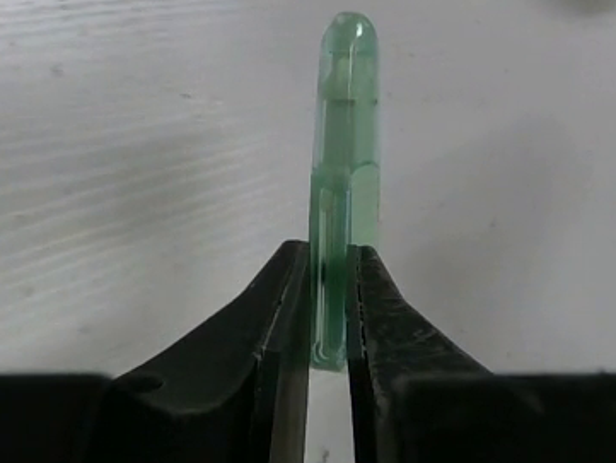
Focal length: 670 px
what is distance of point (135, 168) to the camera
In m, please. 0.207
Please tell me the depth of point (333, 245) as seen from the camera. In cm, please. 15.2
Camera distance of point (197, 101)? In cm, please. 21.7
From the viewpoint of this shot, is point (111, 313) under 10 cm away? no
